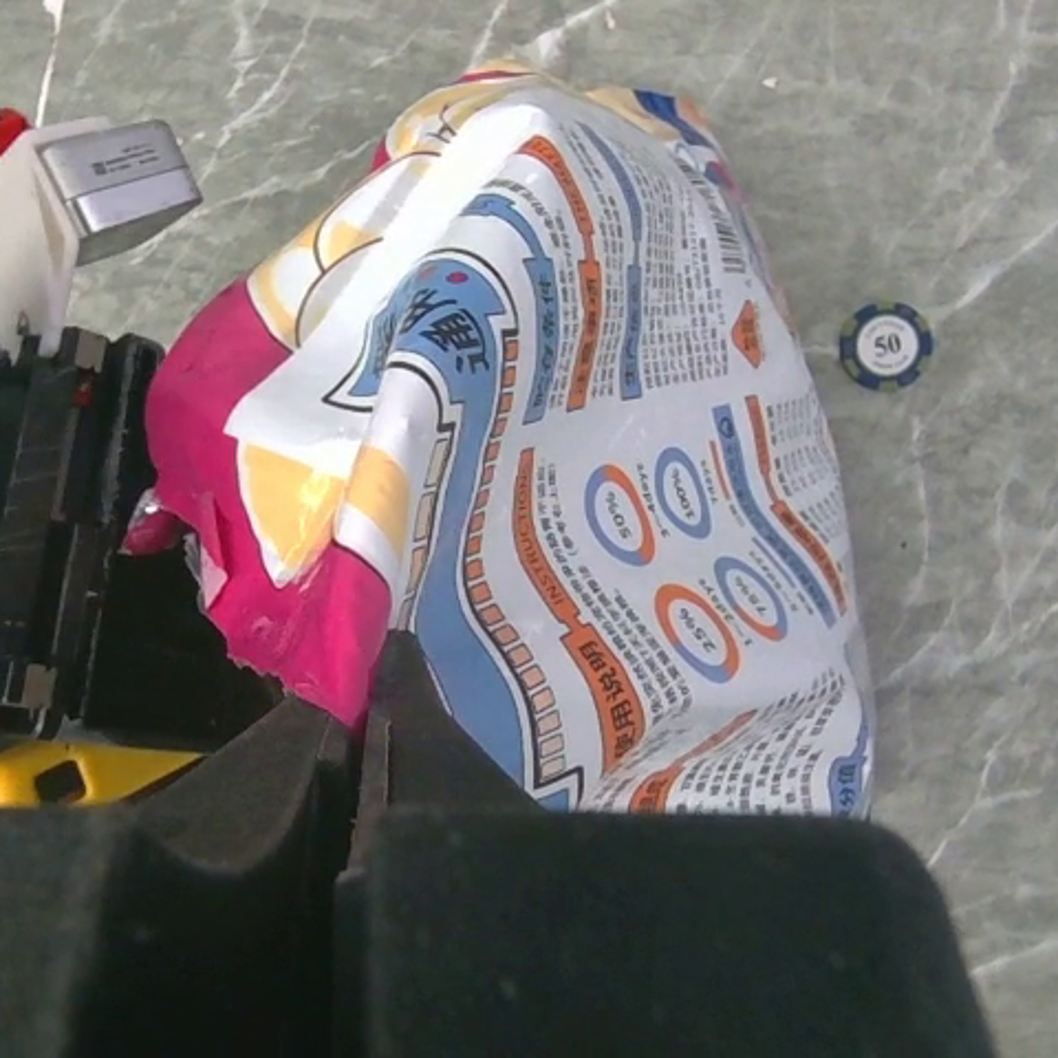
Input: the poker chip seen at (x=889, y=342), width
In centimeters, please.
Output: 4.1 centimeters
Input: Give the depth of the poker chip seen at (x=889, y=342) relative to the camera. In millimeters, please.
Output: 427 millimeters
